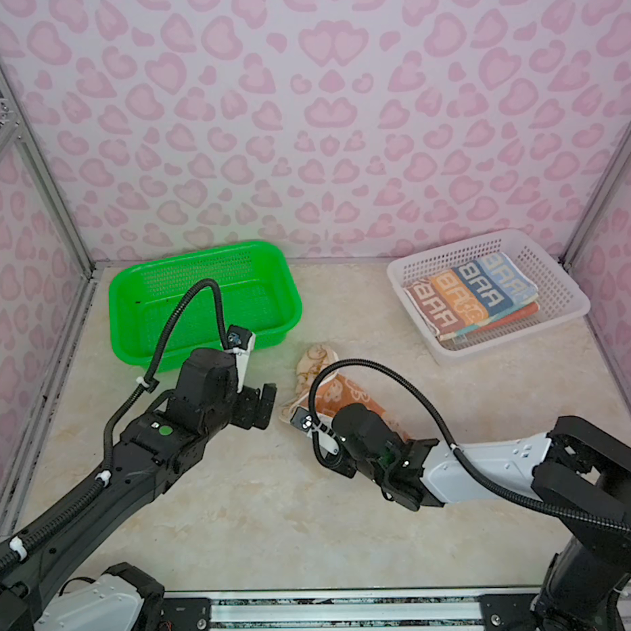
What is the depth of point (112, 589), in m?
0.622
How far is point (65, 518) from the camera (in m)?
0.464
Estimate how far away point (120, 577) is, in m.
0.655
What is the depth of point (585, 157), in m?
1.052
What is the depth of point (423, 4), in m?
0.845
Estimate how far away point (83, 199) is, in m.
1.128
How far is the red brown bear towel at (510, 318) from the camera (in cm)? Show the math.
Edge pixels: (480, 332), (540, 304)
Real size ≈ 14.8 cm
Size in pixels = √((540 - 480)² + (332 - 304)²) = 66 px
Focal length ≈ 510 px
Distance from the camera = focal length × real size / size in pixels = 510 × 14.8 / 66 = 114.4 cm
